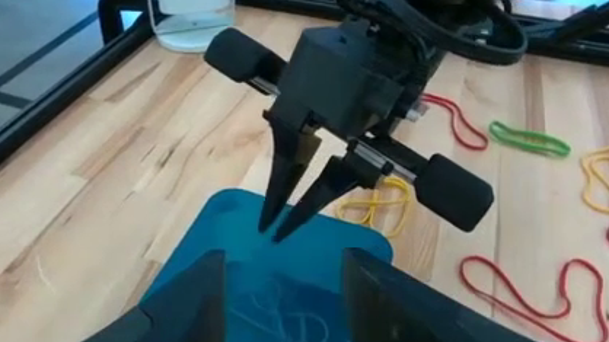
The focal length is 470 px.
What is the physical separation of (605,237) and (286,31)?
448mm

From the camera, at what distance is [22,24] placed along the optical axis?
2519mm

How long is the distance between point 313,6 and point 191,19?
0.198 metres

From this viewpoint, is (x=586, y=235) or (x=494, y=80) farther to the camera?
(x=494, y=80)

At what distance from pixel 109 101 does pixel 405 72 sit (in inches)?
15.17

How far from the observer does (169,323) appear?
2.61 inches

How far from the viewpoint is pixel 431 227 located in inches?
16.16

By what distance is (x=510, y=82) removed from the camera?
605 millimetres

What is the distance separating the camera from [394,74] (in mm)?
225

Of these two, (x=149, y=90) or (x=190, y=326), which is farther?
(x=149, y=90)

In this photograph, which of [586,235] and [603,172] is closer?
[586,235]

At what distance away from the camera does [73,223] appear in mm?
378

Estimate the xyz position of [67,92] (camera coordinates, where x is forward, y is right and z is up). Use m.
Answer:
(0.501, -0.265, 0.089)

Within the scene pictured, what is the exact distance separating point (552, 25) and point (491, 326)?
2.310 feet

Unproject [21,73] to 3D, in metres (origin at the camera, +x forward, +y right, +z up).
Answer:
(2.134, -1.367, 0.475)

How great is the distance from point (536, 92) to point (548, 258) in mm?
264

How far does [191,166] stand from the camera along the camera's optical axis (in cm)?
44.3

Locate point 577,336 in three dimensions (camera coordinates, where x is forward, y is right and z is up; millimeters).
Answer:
(345, 187, -115)

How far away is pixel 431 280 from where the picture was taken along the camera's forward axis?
369 millimetres

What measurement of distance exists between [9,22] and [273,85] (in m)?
2.885

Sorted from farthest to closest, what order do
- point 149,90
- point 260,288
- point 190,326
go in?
point 149,90 → point 260,288 → point 190,326

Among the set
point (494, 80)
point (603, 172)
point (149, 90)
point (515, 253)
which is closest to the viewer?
point (515, 253)

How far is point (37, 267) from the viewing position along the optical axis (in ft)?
1.120
